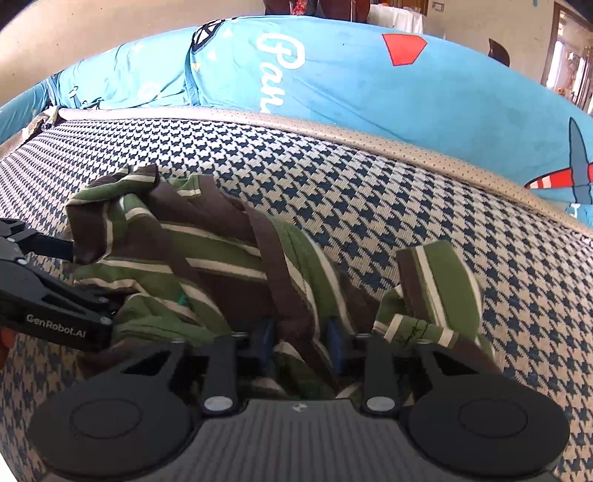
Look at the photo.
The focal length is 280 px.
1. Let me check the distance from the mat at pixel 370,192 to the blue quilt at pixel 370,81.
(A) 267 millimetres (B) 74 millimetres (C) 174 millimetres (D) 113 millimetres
C
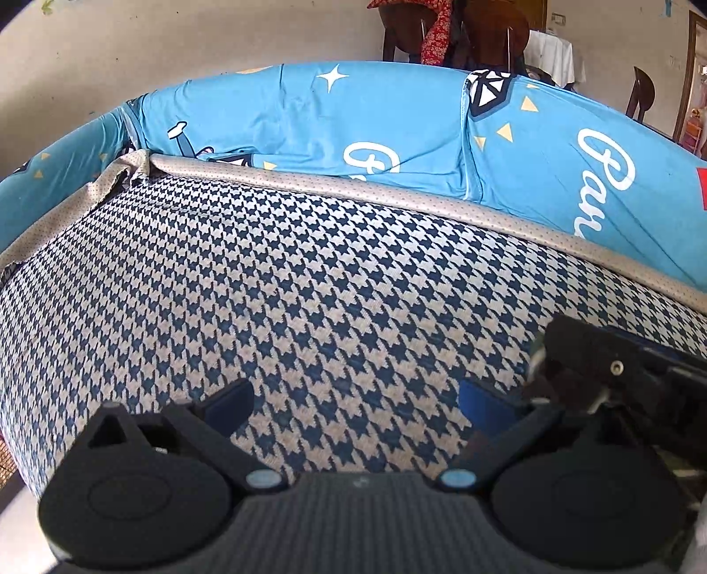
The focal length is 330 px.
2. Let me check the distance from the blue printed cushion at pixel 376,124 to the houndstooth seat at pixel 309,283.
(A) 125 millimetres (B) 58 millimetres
A
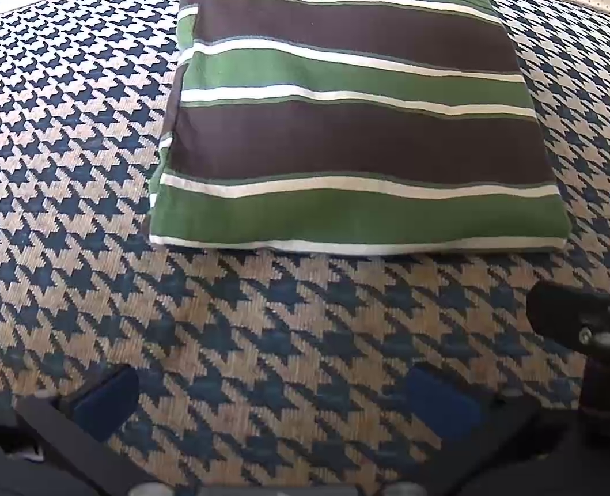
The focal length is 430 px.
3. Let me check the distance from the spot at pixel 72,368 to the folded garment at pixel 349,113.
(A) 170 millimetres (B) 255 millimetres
A
